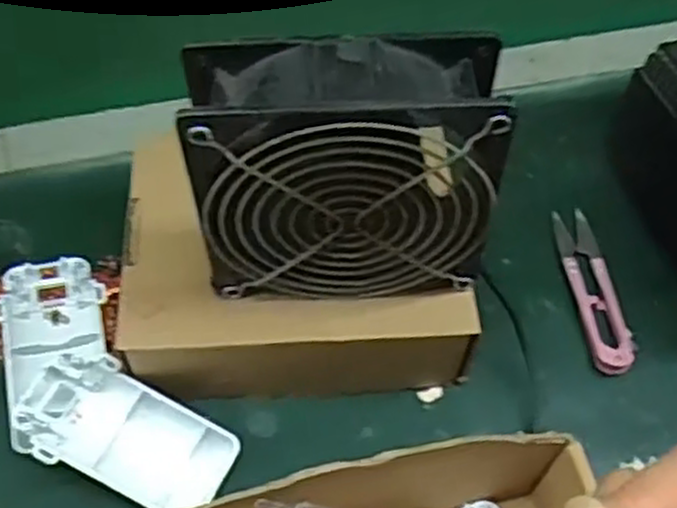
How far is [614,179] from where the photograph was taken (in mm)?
480

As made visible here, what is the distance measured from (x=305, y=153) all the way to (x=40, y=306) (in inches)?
7.44

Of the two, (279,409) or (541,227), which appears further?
(541,227)

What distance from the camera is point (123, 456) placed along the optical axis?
0.360m

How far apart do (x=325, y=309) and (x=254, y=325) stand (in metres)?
0.034

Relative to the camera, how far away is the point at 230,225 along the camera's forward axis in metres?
0.322

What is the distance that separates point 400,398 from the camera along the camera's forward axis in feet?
1.313

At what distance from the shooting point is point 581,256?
1.477ft

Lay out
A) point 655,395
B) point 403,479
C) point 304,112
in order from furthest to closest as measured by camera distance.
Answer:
point 655,395 → point 403,479 → point 304,112

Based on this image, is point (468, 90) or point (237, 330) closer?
point (468, 90)

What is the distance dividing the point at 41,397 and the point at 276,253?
0.128m

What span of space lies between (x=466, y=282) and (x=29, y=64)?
664 mm

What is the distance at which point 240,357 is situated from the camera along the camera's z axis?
0.388 metres

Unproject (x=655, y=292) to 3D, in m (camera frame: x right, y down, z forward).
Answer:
(0.173, 0.021, 0.438)

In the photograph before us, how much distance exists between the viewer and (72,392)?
37.4 centimetres

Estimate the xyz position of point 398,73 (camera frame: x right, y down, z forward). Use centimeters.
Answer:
(2.1, -6.5, 28.7)

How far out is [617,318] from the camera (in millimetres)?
423

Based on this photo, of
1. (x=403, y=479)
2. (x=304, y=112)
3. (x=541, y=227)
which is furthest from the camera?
(x=541, y=227)

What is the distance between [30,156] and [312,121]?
0.262 metres

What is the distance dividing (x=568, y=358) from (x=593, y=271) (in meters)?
0.057

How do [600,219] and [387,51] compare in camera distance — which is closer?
[387,51]

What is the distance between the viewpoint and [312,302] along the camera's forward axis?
1.247 ft

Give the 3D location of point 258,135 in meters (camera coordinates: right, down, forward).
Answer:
(-0.028, -0.042, 0.282)
